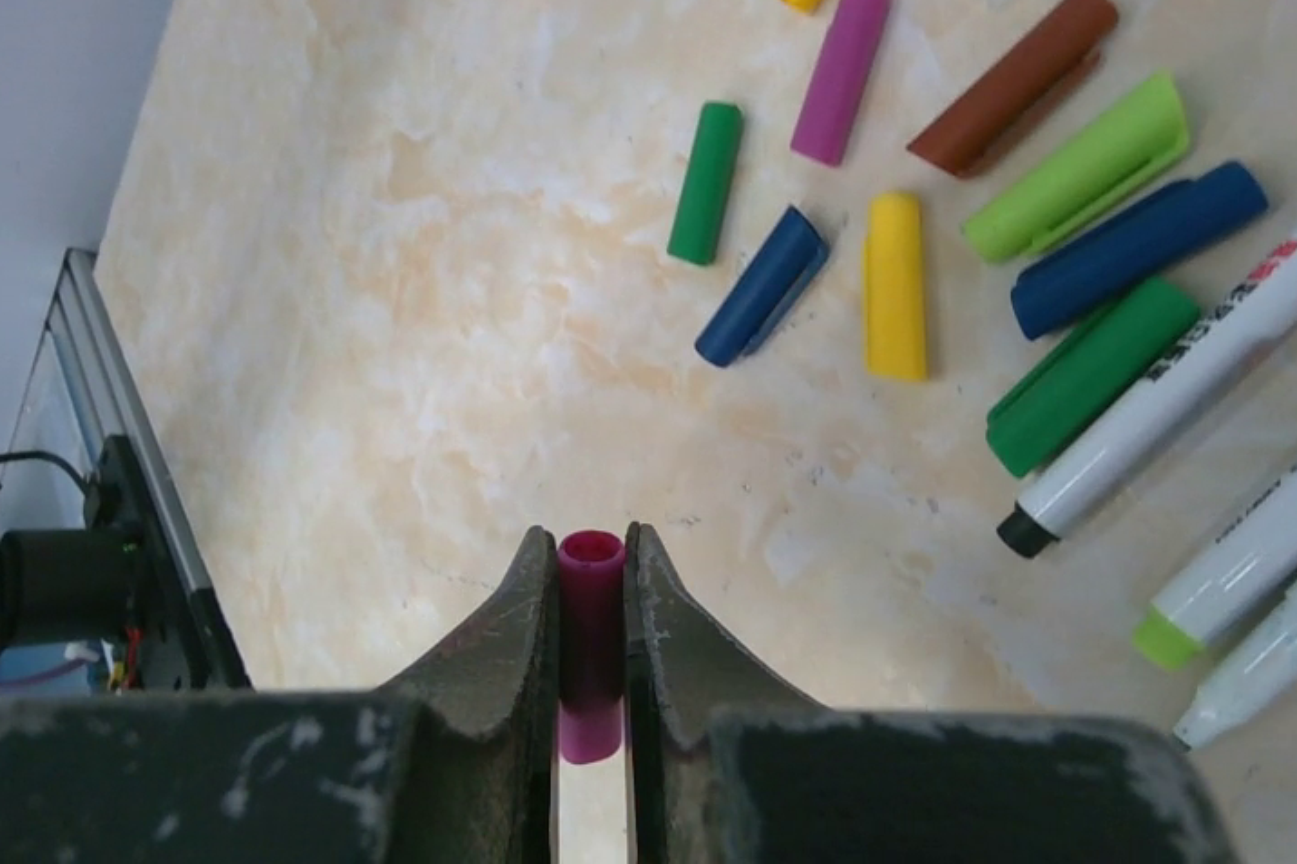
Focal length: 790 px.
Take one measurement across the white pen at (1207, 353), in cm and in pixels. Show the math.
Real size ≈ 1.1 cm
Edge pixels: (1187, 332), (1232, 379)
Size in the image = √((1232 - 1187)² + (379 - 332)²) = 65 px
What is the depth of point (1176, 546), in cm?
14.0
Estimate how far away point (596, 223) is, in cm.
23.8
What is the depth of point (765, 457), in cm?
19.6
